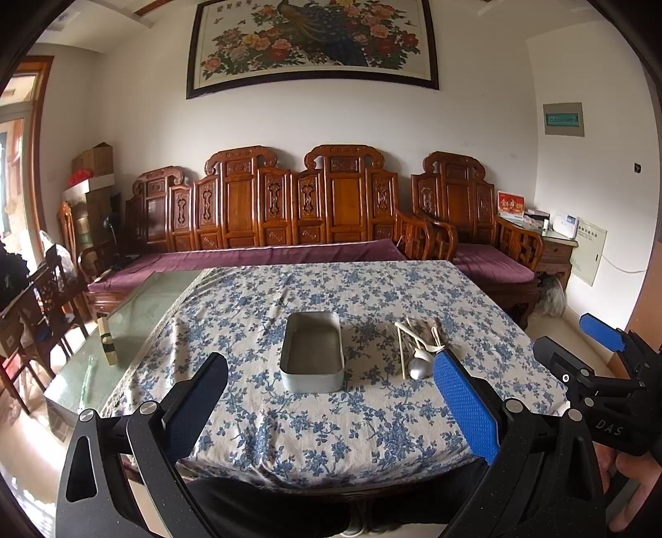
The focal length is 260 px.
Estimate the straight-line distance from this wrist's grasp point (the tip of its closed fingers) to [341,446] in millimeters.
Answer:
318

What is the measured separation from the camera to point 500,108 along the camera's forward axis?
134.0 centimetres

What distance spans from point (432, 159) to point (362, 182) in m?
0.54

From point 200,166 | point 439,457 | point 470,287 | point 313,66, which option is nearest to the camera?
point 439,457

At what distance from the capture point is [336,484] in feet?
1.16

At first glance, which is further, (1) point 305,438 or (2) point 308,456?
(1) point 305,438

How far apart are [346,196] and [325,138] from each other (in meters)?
0.43

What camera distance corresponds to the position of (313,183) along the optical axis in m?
1.56

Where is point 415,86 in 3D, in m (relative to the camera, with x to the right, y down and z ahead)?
(0.595, -1.368, 1.324)

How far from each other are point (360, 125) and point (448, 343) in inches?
58.94

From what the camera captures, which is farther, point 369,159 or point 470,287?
point 369,159

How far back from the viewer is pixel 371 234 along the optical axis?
164.3cm

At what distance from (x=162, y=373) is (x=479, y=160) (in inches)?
85.92

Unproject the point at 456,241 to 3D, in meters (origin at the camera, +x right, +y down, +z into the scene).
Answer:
(0.595, -0.190, 1.096)

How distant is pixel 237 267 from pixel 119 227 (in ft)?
4.43

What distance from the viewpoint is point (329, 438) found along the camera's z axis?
1.194ft

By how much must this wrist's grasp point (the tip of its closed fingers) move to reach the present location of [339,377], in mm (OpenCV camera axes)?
(16, 140, 312)

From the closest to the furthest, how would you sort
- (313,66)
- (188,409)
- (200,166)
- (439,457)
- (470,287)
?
(188,409) → (439,457) → (470,287) → (313,66) → (200,166)

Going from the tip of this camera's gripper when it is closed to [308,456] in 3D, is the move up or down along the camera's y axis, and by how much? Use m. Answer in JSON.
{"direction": "down", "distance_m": 0.238}

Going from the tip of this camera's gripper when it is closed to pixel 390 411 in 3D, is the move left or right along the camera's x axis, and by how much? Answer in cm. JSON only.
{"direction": "right", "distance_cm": 10.8}

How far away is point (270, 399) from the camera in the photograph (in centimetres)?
43.8

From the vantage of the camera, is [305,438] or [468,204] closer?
[305,438]

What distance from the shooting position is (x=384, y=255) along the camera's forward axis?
140.5 cm

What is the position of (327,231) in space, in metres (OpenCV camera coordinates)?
(-0.024, -0.327, 1.625)

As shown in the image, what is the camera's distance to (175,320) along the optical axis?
0.65m

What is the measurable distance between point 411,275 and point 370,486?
2.376 ft

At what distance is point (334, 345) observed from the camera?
0.58 m
